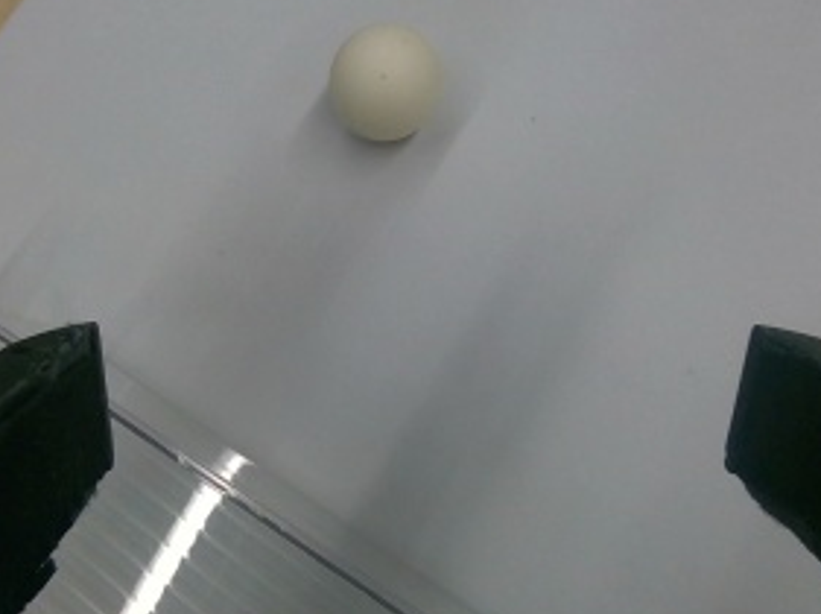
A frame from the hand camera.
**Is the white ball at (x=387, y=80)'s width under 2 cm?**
nope

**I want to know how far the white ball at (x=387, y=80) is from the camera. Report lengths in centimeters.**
It's roughly 21.6 cm from the lens.

